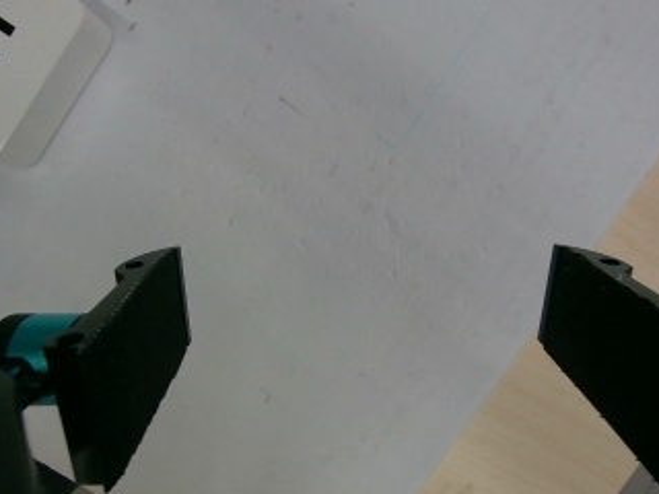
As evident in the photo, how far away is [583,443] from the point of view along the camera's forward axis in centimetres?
26.2

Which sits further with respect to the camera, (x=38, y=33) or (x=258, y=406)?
(x=258, y=406)

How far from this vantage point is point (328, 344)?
24.3 centimetres

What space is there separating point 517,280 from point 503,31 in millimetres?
132

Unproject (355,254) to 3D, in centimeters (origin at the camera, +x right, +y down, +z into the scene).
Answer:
(1.4, 0.4, 24.0)

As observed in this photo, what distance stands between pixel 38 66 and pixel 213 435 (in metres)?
0.20

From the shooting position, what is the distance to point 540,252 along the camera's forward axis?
24.6 centimetres

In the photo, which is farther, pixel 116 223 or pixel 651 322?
pixel 116 223

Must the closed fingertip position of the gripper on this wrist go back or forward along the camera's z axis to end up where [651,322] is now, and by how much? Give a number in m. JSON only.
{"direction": "back", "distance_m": 0.039}

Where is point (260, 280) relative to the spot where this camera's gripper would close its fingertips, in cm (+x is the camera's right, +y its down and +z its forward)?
(-4.2, 1.2, 12.6)

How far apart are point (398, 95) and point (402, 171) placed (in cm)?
4.0

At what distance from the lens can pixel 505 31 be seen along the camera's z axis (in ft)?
0.78

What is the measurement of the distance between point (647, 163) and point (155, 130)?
26.4 centimetres

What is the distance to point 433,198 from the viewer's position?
0.788 feet

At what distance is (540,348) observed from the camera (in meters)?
0.25

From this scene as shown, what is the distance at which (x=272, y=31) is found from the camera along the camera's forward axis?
229 mm

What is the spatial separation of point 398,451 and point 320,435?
0.04 m

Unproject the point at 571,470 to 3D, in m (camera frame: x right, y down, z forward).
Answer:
(0.141, 0.130, 0.263)

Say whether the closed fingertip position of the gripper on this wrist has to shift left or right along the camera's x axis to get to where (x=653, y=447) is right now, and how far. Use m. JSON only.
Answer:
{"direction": "right", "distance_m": 0.047}

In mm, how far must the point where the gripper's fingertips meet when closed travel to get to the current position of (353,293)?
131

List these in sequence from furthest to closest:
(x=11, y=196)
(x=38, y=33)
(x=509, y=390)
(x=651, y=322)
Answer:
(x=509, y=390), (x=11, y=196), (x=38, y=33), (x=651, y=322)

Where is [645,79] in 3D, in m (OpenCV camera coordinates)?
(0.169, -0.090, 0.243)

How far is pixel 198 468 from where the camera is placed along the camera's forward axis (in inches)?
9.64

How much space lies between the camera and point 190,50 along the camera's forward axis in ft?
0.74

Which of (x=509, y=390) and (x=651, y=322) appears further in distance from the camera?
(x=509, y=390)

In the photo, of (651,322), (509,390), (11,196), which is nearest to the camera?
(651,322)

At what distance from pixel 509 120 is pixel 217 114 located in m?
0.15
